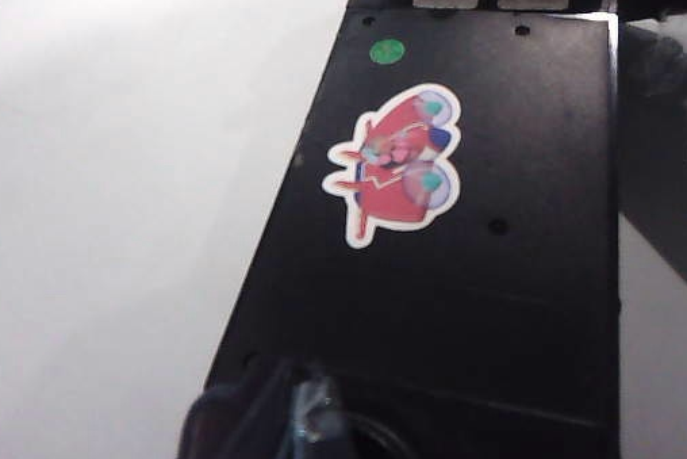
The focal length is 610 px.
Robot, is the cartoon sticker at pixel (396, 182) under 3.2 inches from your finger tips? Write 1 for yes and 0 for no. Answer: 1
